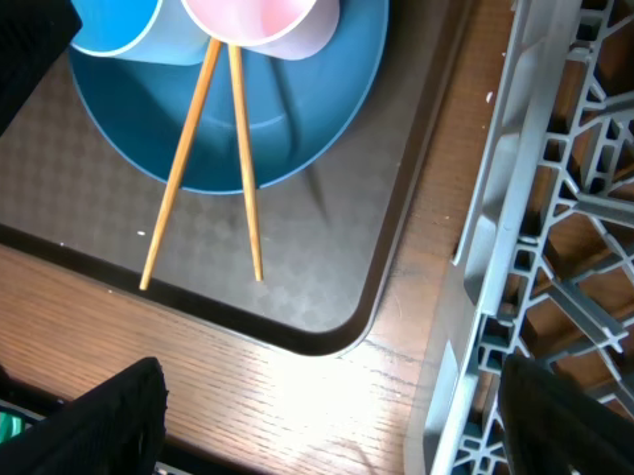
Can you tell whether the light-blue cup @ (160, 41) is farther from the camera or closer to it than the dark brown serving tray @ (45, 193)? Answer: closer
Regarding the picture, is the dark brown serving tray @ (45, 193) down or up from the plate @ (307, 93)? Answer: down
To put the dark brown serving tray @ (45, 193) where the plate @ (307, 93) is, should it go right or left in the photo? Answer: right
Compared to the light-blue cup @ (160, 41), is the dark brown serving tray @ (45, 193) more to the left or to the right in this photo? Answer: left
